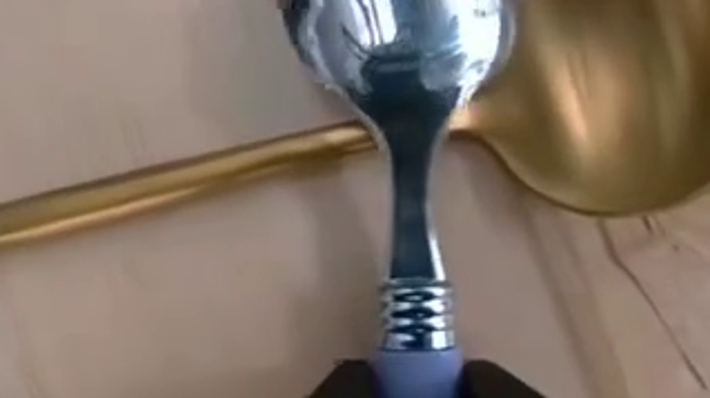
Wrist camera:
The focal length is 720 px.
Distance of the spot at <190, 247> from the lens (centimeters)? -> 10.3
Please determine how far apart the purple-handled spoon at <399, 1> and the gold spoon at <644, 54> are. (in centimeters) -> 3.0
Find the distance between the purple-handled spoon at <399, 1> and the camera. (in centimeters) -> 8.7
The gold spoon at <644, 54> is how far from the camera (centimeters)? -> 8.8
